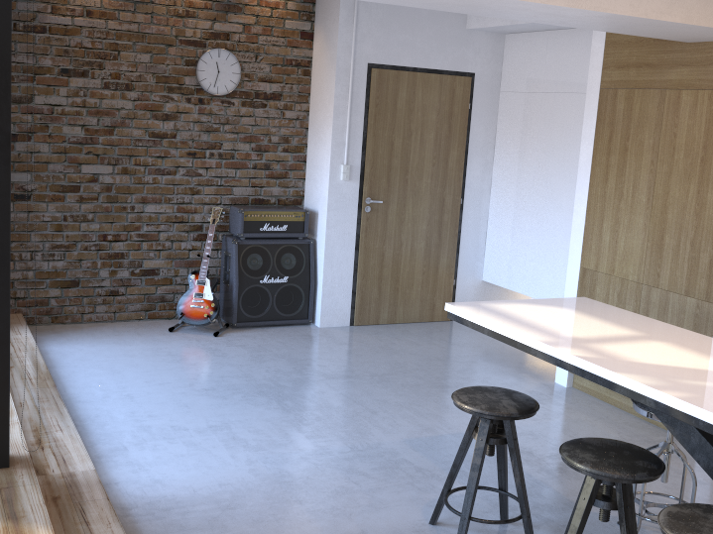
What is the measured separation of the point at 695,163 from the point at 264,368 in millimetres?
2982

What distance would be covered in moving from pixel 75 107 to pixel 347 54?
2.08 meters

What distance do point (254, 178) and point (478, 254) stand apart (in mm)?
2068

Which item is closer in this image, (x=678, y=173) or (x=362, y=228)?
(x=678, y=173)

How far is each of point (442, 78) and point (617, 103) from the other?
2001mm

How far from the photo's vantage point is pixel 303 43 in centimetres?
710

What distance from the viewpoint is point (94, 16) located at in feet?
20.8

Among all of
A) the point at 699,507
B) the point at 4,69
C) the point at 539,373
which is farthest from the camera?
the point at 539,373

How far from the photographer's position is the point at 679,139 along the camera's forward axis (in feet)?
16.6

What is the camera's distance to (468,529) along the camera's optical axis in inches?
150

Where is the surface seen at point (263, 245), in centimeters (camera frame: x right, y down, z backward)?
(-74, -17, -694)

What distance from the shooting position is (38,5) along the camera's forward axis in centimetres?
616

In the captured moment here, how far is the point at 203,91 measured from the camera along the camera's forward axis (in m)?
6.81

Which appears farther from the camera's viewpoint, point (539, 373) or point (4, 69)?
point (539, 373)

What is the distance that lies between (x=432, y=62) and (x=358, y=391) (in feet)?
9.76

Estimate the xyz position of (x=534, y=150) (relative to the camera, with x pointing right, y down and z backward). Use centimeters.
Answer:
(143, -94, -709)

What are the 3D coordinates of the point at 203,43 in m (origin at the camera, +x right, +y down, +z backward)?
(-1.18, -1.73, -6.74)

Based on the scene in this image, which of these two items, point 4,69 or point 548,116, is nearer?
point 4,69

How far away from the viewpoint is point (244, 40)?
6.88 metres

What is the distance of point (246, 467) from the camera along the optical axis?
4.30 meters

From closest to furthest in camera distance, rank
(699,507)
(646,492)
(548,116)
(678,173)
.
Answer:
(699,507) < (646,492) < (678,173) < (548,116)

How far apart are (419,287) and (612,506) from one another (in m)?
4.50

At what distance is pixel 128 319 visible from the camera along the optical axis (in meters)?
6.88
